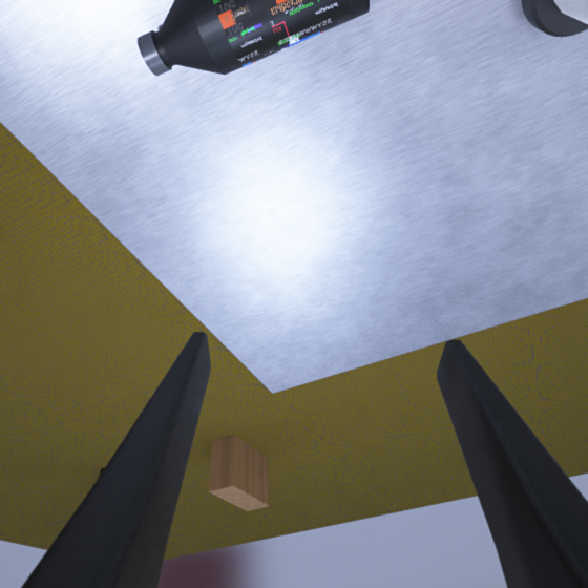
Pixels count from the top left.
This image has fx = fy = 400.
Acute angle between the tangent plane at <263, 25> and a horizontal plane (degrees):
11°
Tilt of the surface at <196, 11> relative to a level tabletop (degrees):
32°
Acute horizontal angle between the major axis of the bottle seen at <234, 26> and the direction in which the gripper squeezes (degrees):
21°
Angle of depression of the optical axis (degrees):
44°
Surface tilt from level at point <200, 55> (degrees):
35°
